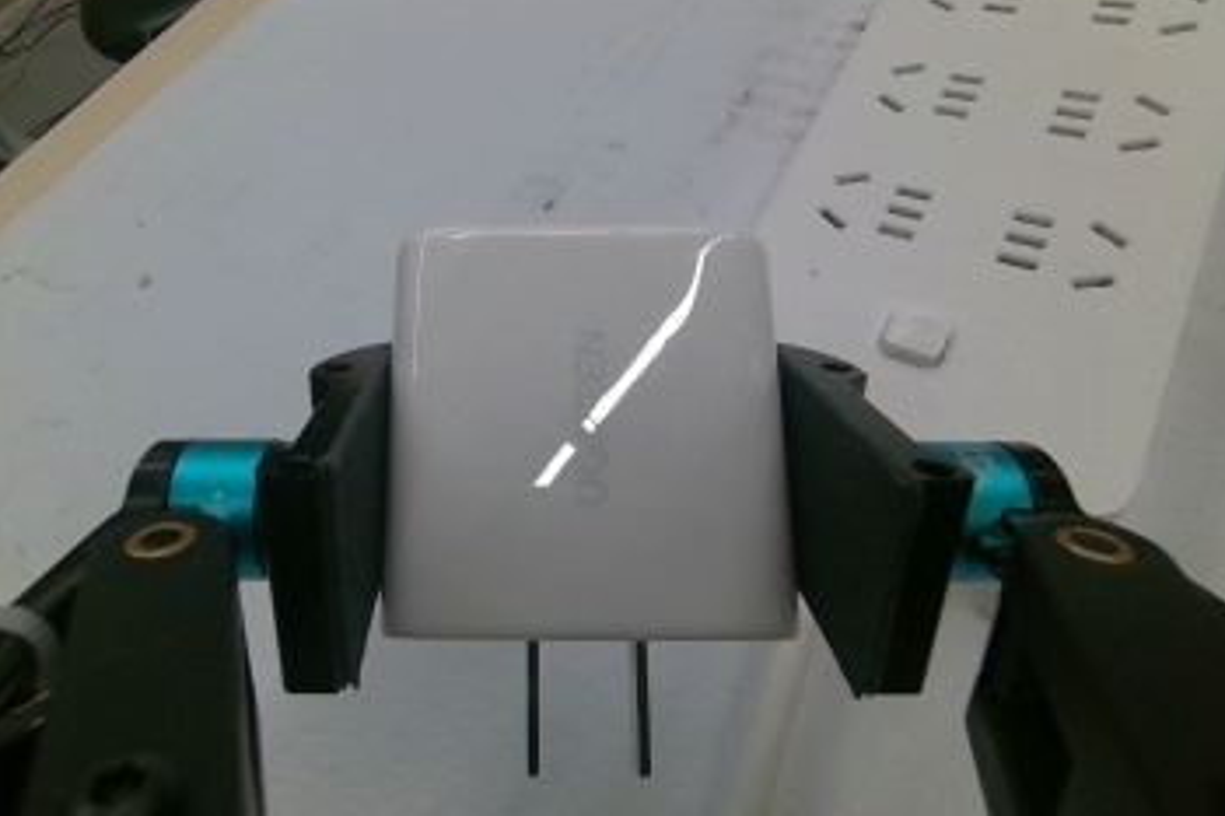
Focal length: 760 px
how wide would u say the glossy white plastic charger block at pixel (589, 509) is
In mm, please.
It measures about 40 mm.
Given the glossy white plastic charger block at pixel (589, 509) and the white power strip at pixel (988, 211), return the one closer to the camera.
The glossy white plastic charger block is nearer.
